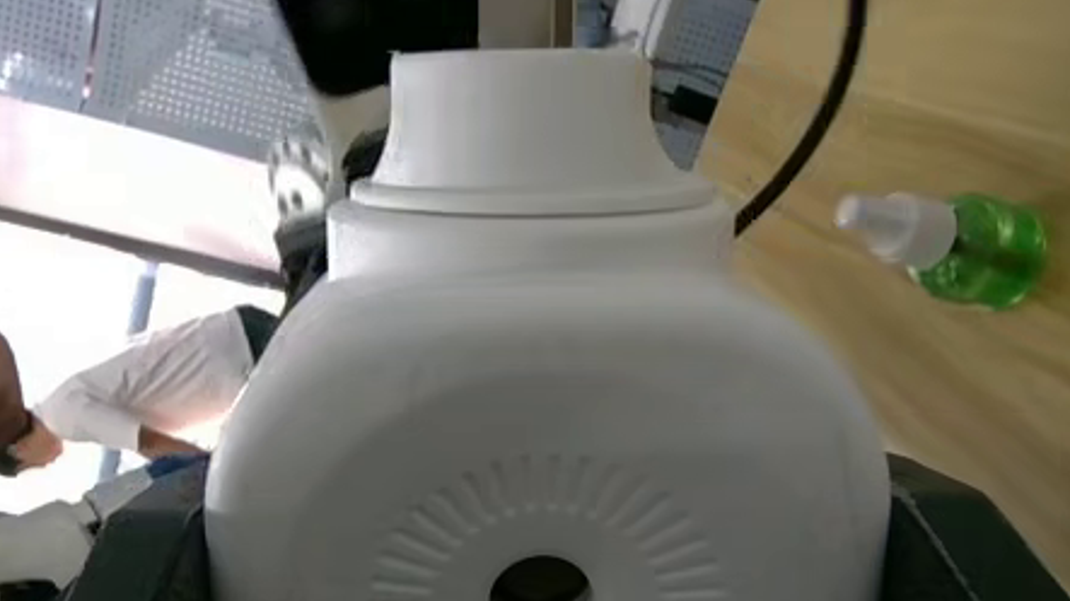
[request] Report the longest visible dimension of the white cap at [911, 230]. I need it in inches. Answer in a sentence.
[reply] The length of the white cap at [911, 230] is about 1.9 inches.
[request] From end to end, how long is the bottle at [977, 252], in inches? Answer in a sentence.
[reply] Judging from the image, the bottle at [977, 252] is about 3.0 inches long.
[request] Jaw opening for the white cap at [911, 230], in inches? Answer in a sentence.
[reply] A grasp on the white cap at [911, 230] requires a jaw opening of about 1.1 inches.
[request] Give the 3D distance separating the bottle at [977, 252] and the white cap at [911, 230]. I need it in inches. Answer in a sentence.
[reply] Taking depth into account, the bottle at [977, 252] and the white cap at [911, 230] are 1.3 inches apart.
